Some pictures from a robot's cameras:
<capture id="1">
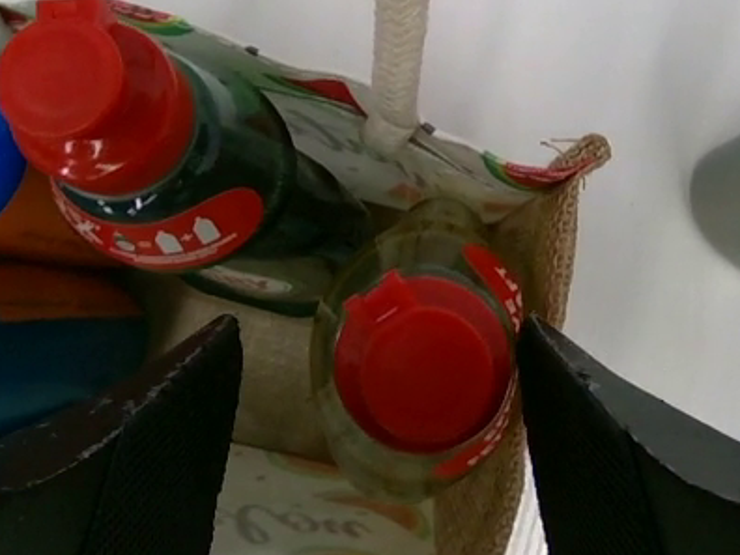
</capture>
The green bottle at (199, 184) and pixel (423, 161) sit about 6 centimeters from each other.
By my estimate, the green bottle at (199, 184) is 14 centimeters from the camera.
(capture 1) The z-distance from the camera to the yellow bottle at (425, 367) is 11 centimeters.
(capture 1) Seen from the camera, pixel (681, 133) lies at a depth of 32 centimeters.
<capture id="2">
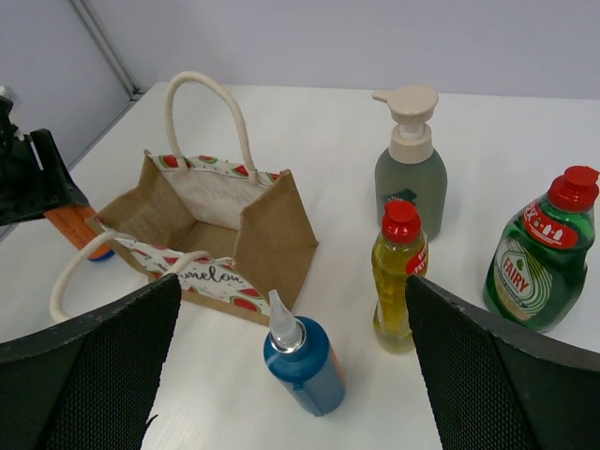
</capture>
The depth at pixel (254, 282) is 39 centimeters.
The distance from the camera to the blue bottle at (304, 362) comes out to 29 centimeters.
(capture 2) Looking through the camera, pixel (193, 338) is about 48 centimeters away.
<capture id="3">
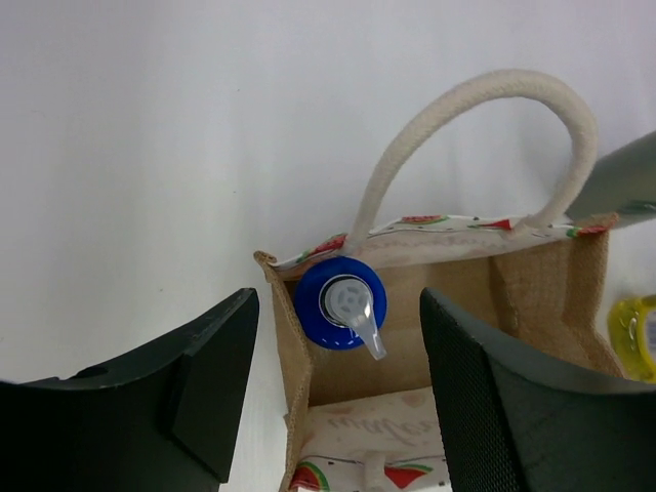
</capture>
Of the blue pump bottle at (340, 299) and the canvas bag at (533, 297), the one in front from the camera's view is the blue pump bottle.
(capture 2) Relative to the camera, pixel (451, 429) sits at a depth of 10 centimeters.
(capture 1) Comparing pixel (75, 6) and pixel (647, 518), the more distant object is pixel (75, 6).
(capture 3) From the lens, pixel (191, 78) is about 40 centimeters away.
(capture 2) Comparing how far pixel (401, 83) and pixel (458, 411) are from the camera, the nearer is pixel (458, 411).
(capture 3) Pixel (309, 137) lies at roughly 40 centimeters from the camera.
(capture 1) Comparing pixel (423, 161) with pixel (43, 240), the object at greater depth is pixel (43, 240).
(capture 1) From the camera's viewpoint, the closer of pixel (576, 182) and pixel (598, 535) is pixel (598, 535).
